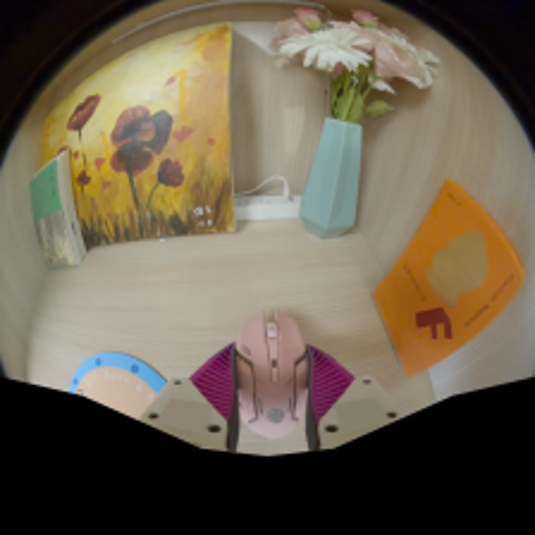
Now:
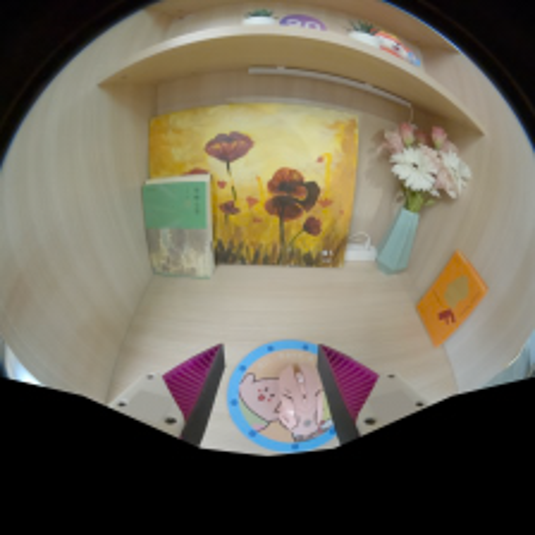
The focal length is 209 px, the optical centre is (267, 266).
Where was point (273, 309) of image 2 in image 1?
[115, 304]
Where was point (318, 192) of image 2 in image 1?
[170, 122]
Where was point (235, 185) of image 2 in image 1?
[84, 150]
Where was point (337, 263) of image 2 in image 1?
[225, 226]
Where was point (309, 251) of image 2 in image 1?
[175, 212]
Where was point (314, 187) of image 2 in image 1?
[163, 118]
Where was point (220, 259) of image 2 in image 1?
[89, 241]
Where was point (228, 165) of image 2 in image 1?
[79, 133]
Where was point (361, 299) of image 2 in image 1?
[257, 284]
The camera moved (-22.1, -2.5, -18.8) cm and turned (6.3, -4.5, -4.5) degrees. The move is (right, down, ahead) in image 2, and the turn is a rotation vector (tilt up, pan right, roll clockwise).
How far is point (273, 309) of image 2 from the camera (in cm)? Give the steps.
Match in image 1: (115, 304)
Lens distortion: too large to triangulate
Estimated depth ≈ 44.0 cm
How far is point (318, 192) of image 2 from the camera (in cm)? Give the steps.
Match in image 1: (170, 122)
Lens distortion: too large to triangulate
Estimated depth ≈ 44.3 cm
